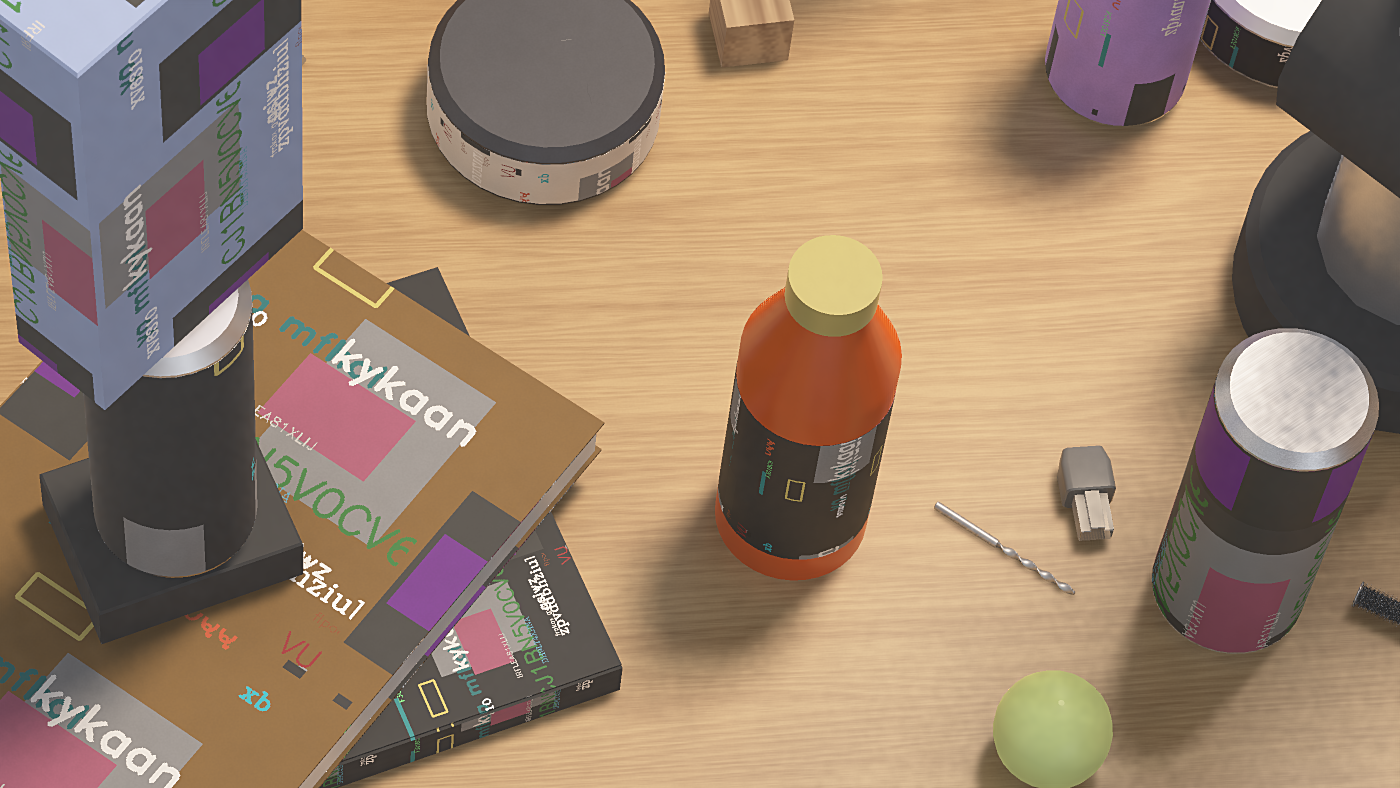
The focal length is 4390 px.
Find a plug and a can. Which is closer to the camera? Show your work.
Plug: at (1088, 490), depth ≈ 152.1 cm
Can: at (181, 451), depth ≈ 135.3 cm
Compare the depths: 135.3 < 152.1
Closer to the camera: can
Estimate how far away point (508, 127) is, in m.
1.55
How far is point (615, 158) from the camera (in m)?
1.56
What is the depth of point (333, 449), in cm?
148.0
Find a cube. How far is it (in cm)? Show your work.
Position in the image: (751, 30)
Opposite edges: (714, 34), (791, 34)
Apparent size = 791 - 714 = 77 px
Real size ≈ 2.8 cm
Depth = focal length * real size / apparent size = 4390 * 2.8 / 77 = 159.6 cm
